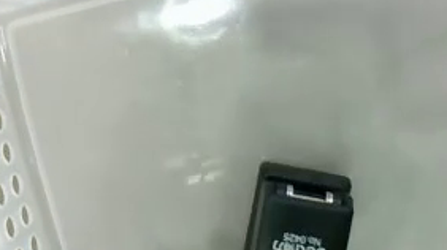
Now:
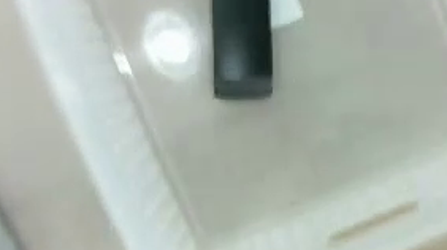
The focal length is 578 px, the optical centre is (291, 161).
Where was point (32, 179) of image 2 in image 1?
out of view
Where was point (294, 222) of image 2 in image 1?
out of view
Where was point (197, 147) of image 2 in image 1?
out of view
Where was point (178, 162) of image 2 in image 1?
out of view
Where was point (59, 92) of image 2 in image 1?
out of view
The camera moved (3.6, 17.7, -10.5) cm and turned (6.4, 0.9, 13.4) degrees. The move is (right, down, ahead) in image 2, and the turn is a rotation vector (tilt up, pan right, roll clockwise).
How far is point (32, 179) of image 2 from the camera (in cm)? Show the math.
Match in image 1: out of view, so can't triangulate
Estimated depth ≈ 31.9 cm
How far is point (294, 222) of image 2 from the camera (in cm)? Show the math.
Match in image 1: out of view, so can't triangulate
Estimated depth ≈ 32.6 cm
